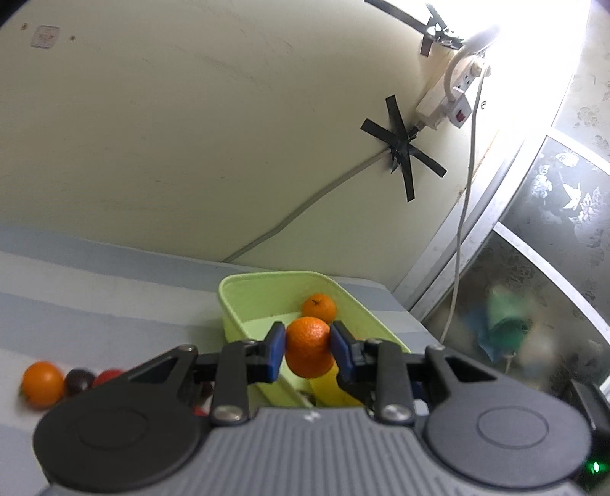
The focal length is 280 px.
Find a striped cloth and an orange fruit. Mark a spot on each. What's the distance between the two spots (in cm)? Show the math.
Striped cloth: pixel (98, 307), depth ~ 19.8 cm
Orange fruit: pixel (318, 305), depth ~ 32.0 cm
Gap across the image ~ 19.8 cm
Depth gap = 32.0 - 19.8 = 12.2 cm
Total distance = sqrt(gap across the image**2 + depth gap**2) = sqrt(19.8**2 + 12.2**2) = 23.3 cm
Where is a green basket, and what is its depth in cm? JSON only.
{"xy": [261, 298], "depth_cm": 29.8}
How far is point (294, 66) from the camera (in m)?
0.264
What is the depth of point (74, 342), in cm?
15.6
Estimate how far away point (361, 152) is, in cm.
38.1
